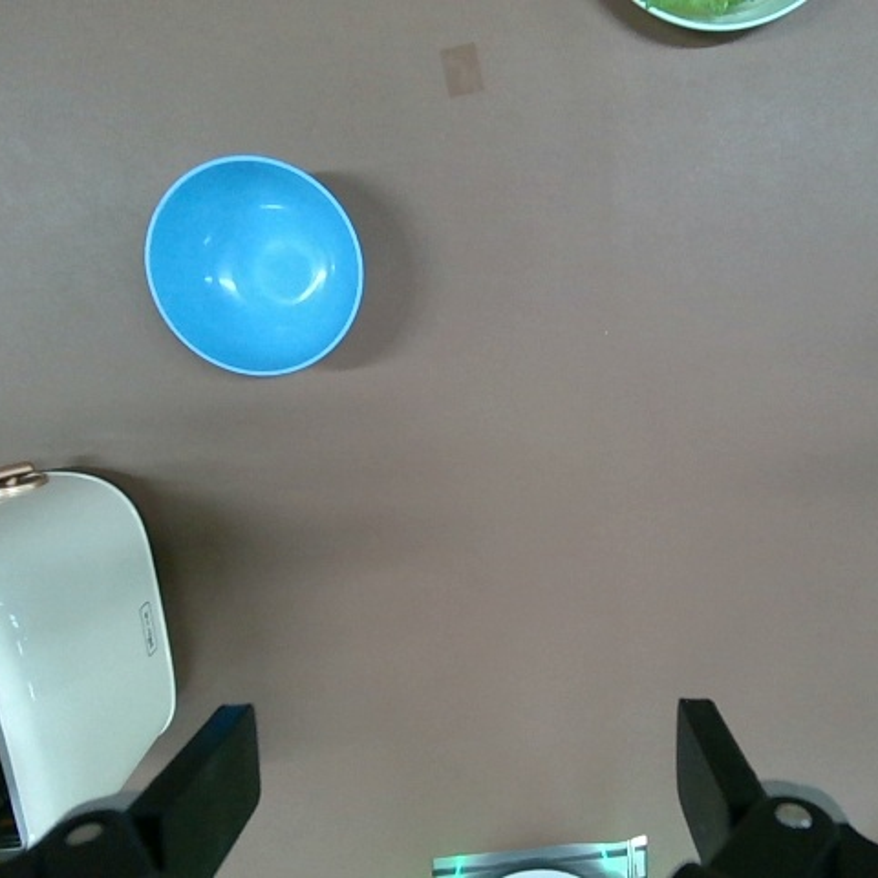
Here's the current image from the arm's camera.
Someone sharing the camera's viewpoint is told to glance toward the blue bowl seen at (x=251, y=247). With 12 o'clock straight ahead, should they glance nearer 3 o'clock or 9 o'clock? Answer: 9 o'clock
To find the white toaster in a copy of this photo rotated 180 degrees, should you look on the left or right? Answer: Right
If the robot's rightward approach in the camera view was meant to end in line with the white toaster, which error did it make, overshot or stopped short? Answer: Overshot
